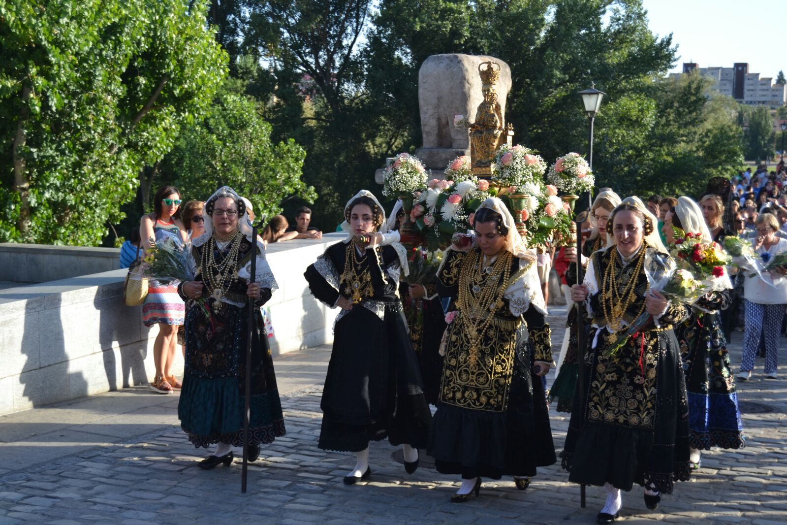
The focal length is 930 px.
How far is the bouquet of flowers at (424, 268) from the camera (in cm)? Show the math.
Edge pixels: (422, 247), (422, 285)
True size ≈ 27.9 cm
Apparent size = 285 - 247 = 38 px
Depth = focal length · true size / apparent size = 930 · 27.9 / 38 = 682.8 cm
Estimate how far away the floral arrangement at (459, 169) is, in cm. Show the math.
Edge pixels: (444, 170), (471, 170)
True size ≈ 21.3 cm
Apparent size = 471 - 444 = 27 px
Depth = focal length · true size / apparent size = 930 · 21.3 / 27 = 733.7 cm
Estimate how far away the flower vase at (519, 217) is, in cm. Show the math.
Edge pixels: (522, 193), (520, 235)
True size ≈ 30.2 cm
Apparent size = √((522 - 520)² + (235 - 193)²) = 42 px
Depth = focal length · true size / apparent size = 930 · 30.2 / 42 = 668.7 cm
